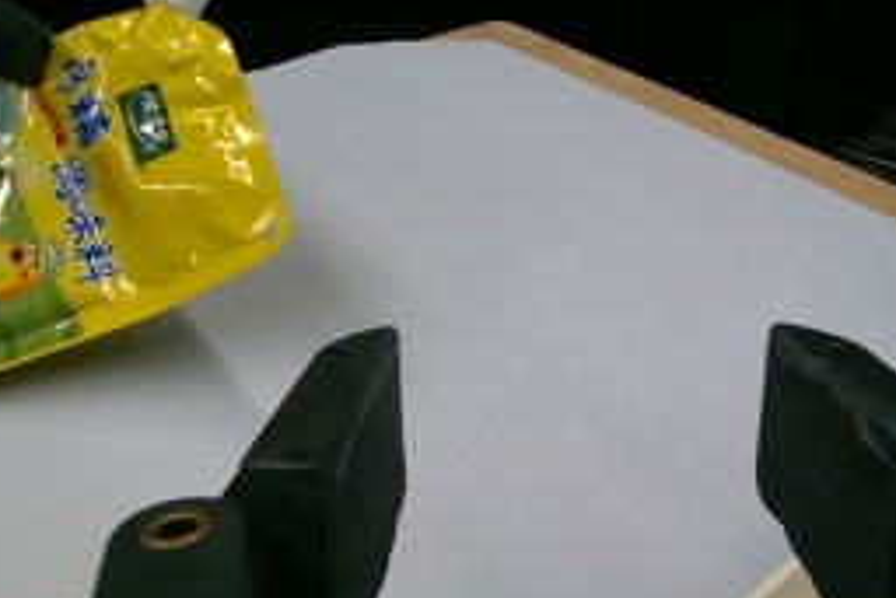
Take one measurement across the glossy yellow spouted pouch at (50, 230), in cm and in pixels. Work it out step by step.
Actual span ~ 11.6 cm
Edge pixels: (4, 81), (84, 338)
Apparent span = sqrt((84 - 4)**2 + (338 - 81)**2) = 269 px
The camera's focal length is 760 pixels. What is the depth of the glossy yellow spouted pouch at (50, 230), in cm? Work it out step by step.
Distance from the camera = focal length * actual span / apparent span = 760 * 11.6 / 269 = 32.8 cm
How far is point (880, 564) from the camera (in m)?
0.073
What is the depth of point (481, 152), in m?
0.489
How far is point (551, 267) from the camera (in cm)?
39.6
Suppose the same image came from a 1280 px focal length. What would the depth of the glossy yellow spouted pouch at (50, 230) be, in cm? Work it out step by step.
Distance from the camera = focal length * actual span / apparent span = 1280 * 11.6 / 269 = 55.2 cm
